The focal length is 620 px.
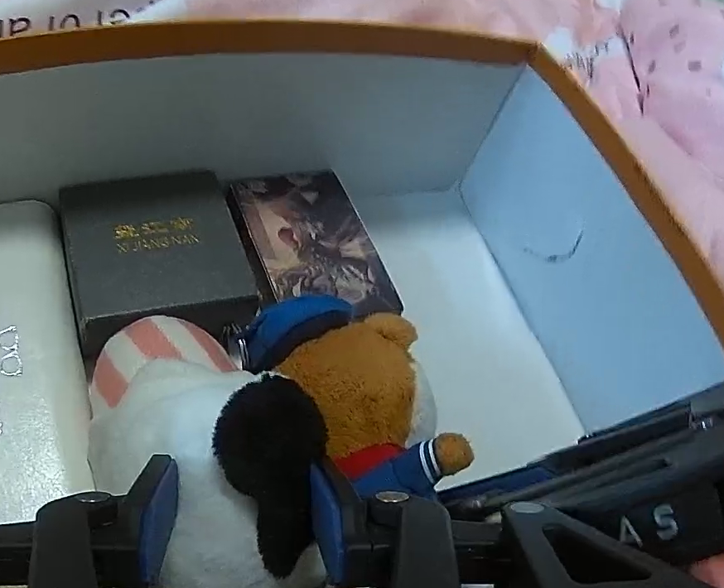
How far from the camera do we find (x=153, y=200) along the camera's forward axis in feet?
0.85

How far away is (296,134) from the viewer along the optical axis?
287 mm

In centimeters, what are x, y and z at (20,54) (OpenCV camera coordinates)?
(-12.0, -9.1, 18.9)

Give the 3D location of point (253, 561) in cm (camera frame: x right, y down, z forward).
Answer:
(-2.3, 6.1, 13.1)

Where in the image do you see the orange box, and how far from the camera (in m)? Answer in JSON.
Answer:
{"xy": [214, 42], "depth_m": 0.228}

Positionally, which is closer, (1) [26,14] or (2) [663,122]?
(1) [26,14]

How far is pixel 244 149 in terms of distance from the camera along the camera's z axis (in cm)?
28.2

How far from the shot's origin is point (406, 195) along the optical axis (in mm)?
362

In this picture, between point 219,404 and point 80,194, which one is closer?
point 219,404

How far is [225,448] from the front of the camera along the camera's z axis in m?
0.14

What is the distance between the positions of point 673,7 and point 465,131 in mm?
388

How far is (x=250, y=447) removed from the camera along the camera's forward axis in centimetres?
13.8

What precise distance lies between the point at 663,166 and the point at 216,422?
0.30 m

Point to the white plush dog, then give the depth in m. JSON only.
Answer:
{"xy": [197, 436], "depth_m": 0.142}

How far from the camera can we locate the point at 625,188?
26.8 centimetres

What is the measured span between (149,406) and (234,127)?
0.15 m

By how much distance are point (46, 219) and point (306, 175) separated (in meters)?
0.13

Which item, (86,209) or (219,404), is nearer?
(219,404)

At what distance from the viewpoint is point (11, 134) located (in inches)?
8.41
